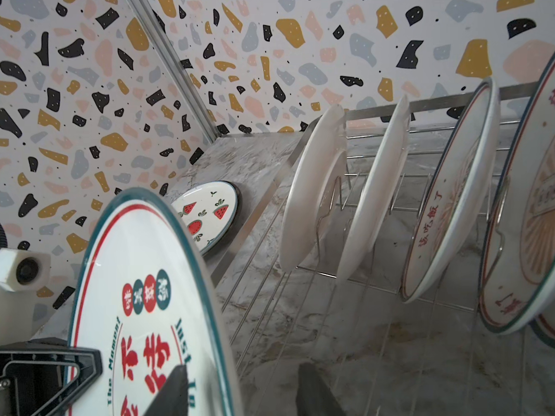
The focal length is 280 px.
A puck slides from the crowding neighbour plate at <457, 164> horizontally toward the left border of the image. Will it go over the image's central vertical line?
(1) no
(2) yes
(2) yes
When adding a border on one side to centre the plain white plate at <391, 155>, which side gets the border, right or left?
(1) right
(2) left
(1) right
